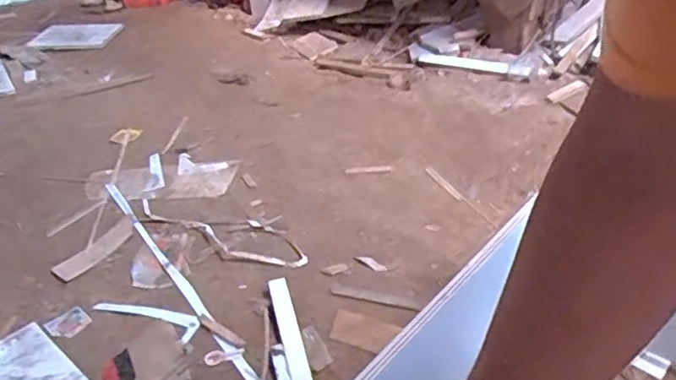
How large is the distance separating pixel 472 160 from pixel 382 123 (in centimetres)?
31.6

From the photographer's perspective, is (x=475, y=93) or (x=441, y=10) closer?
(x=475, y=93)

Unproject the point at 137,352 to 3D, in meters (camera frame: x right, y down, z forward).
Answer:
(-0.359, 0.291, 1.085)

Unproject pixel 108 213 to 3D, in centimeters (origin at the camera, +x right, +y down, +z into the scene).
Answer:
(-56.1, 5.7, 148.4)

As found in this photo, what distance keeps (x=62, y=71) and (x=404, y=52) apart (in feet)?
4.215

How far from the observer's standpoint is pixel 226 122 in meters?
1.847

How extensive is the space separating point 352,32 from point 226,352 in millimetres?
1621

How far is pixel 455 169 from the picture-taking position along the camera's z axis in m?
1.561

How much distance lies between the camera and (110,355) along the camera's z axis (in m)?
1.092

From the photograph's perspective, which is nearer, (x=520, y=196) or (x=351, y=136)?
(x=520, y=196)

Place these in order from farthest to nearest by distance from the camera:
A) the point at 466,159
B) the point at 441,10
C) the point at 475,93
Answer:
the point at 441,10 → the point at 475,93 → the point at 466,159

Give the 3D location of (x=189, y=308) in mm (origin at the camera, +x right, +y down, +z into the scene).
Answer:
(-288, 231, 1181)

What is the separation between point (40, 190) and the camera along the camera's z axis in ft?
5.083

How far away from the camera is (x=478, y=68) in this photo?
206.9cm

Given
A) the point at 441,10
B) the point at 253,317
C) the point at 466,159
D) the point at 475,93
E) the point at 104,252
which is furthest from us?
the point at 441,10

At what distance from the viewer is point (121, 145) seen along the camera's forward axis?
178.7 cm

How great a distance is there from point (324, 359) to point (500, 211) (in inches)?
23.00

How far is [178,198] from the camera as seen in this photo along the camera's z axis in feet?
4.995

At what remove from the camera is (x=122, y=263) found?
1320 millimetres

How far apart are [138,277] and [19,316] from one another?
23.1 centimetres

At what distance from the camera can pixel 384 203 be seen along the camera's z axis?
4.680 ft

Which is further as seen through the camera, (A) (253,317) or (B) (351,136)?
(B) (351,136)

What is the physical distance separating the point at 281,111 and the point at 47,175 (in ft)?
2.280
